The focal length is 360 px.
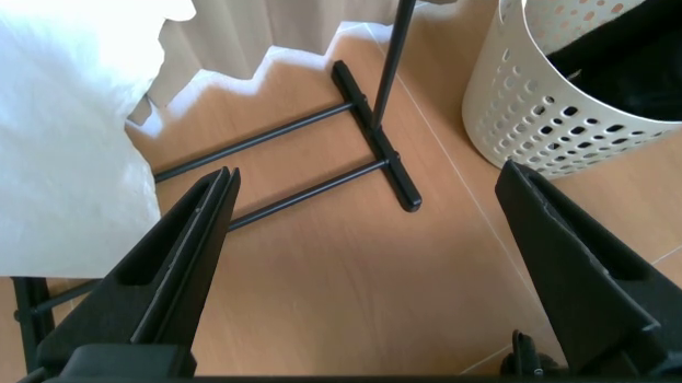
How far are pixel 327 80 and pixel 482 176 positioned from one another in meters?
0.443

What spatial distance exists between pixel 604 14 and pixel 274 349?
960 mm

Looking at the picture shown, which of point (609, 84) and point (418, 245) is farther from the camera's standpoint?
point (418, 245)

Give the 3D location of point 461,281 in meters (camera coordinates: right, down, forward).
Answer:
(0.247, 0.185, 0.731)

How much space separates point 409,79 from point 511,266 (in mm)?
509

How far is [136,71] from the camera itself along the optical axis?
1.515 feet

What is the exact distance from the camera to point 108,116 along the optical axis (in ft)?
1.374

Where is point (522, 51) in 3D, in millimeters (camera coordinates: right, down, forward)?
(279, -215, 544)

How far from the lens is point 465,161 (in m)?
0.830

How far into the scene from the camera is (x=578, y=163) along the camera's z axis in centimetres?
67.1

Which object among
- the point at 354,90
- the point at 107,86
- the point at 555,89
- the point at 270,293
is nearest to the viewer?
the point at 107,86

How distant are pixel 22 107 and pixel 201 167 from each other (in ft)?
1.712

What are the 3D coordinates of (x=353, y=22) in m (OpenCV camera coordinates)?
(0.033, -0.455, 0.957)

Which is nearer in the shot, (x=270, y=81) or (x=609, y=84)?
(x=609, y=84)

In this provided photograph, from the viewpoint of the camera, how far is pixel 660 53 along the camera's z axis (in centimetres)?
48.3

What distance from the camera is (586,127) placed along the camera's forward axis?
0.556 metres

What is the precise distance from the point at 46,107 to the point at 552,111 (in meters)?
0.651

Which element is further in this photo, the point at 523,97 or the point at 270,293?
the point at 270,293

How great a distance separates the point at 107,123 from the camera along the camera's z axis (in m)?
0.407

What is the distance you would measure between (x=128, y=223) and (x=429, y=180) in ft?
2.002

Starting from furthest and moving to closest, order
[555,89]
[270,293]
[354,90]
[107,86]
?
[354,90]
[270,293]
[555,89]
[107,86]

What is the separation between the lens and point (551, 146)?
0.646 m

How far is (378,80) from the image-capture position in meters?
0.908
